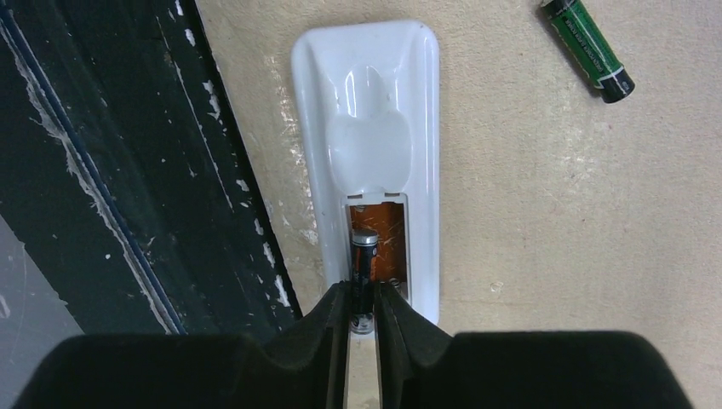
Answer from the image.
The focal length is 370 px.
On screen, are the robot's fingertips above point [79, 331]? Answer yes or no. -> Yes
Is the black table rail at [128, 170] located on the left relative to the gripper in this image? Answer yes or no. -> Yes
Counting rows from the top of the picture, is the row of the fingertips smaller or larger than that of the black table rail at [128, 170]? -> Larger
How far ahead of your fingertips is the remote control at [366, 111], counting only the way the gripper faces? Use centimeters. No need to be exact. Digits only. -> 2
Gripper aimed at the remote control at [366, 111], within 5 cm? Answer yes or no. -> No
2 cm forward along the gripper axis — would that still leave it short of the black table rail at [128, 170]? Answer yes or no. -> Yes
